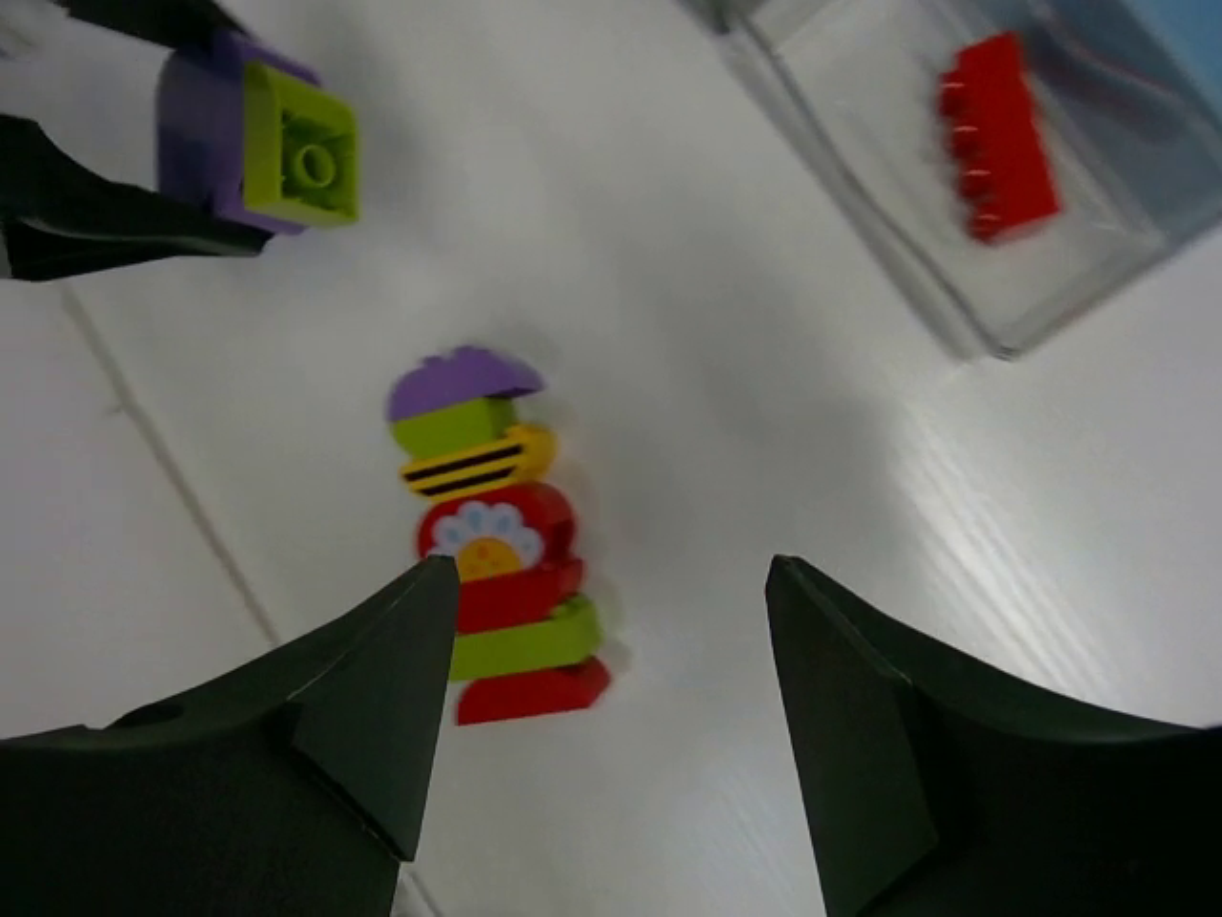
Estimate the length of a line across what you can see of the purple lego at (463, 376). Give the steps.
Physical span ≈ 5.8 cm
Opposite edges: (392, 392), (523, 364)
Span in pixels = sqrt((523 - 392)^2 + (392 - 364)^2) = 134 px
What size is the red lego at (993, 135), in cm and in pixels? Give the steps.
Physical span ≈ 6.3 cm
Opposite edges: (971, 46), (1017, 228)
Span in pixels = sqrt((1017 - 971)^2 + (228 - 46)^2) = 188 px
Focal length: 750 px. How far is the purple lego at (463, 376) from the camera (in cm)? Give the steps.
Distance from the camera = focal length * physical span / span in pixels = 750 * 5.8 / 134 = 32.5 cm
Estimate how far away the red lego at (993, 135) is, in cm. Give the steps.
Distance from the camera = focal length * physical span / span in pixels = 750 * 6.3 / 188 = 25.1 cm
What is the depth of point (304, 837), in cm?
7.7
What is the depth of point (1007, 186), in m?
0.250
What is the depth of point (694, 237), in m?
0.313
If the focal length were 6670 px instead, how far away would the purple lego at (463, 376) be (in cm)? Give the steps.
Distance from the camera = focal length * physical span / span in pixels = 6670 * 5.8 / 134 = 288.7 cm
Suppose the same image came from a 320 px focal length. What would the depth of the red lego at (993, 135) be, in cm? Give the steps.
Distance from the camera = focal length * physical span / span in pixels = 320 * 6.3 / 188 = 10.7 cm
